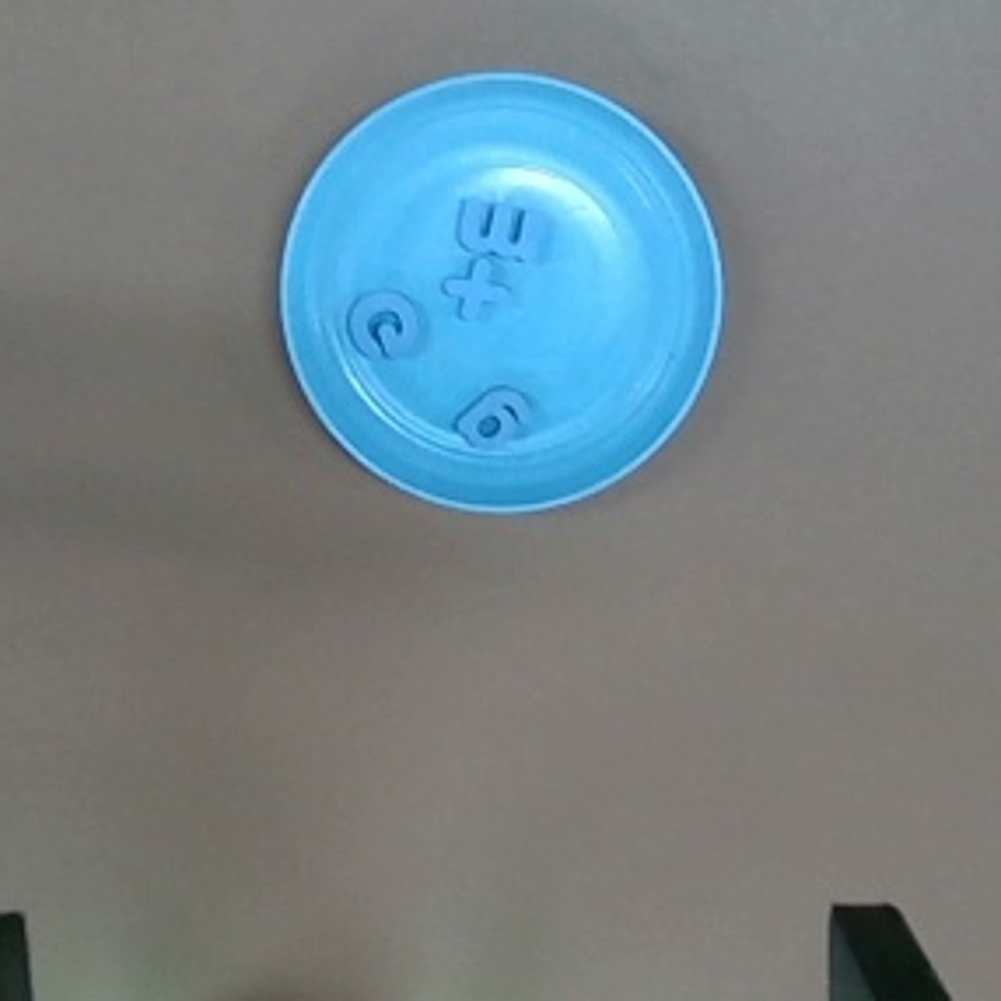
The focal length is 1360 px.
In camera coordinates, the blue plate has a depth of 62 cm.
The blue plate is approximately 20 cm in width.
